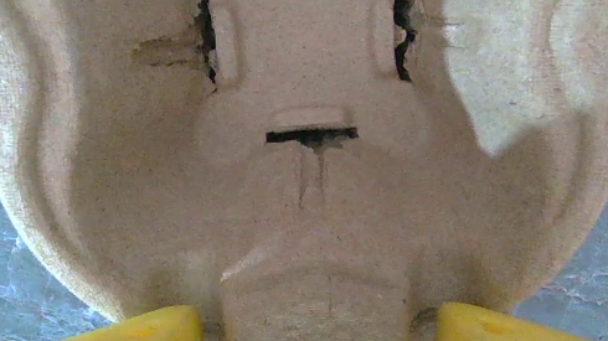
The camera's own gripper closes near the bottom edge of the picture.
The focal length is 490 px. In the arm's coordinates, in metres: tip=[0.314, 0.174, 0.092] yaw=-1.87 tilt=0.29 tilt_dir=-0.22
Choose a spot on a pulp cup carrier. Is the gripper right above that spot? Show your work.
Pulp cup carrier: pixel (298, 98)
Going straight down, the gripper lands at: (317, 325)
Offset right in the picture ≈ -0.004 m
Offset up in the picture ≈ 0.042 m
Picture right, in the arm's axes = (cos(yaw), sin(yaw)) = (cos(-1.87), sin(-1.87)) = (-0.295, -0.956)
Picture up, in the arm's axes = (-sin(yaw), cos(yaw)) = (0.956, -0.295)
Move = offset right × picture right + offset up × picture up = -0.004 × (-0.295, -0.956) + 0.042 × (0.956, -0.295) = (0.041, -0.009) m
New position = tip + move = (0.314, 0.174) + (0.041, -0.009) = (0.355, 0.165) m
Length of the move = √(0.041² + (-0.009)²) = 0.042 m
Lined up (within 0.02 m)? 0.042 ≥ 0.02, so no
